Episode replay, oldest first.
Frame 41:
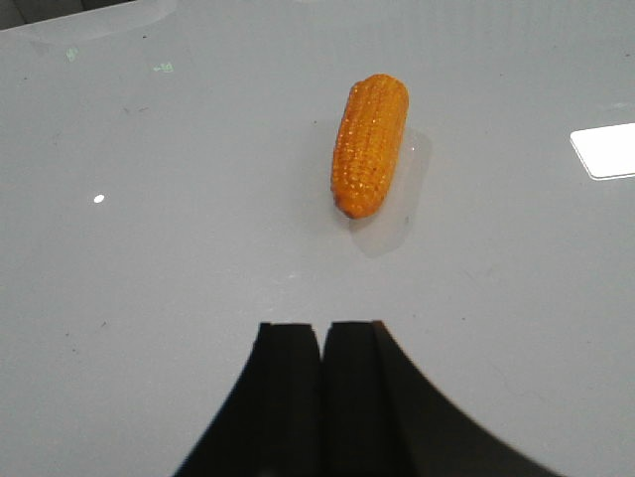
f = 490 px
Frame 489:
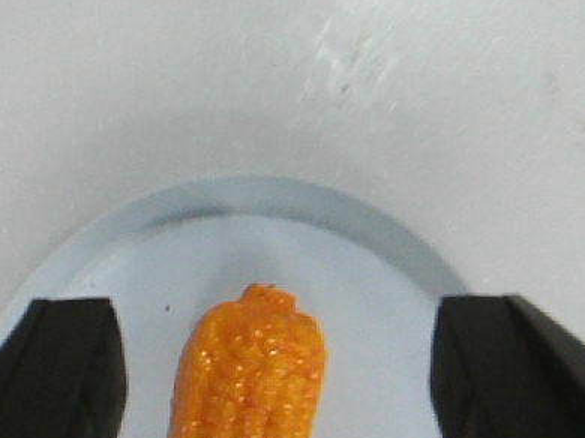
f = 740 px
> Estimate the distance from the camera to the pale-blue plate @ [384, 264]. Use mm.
257
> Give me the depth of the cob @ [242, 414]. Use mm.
207
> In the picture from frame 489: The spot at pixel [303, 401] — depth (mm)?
209
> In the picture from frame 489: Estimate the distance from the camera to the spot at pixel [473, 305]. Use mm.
110
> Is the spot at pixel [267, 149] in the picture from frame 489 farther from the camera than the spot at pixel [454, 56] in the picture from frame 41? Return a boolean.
False
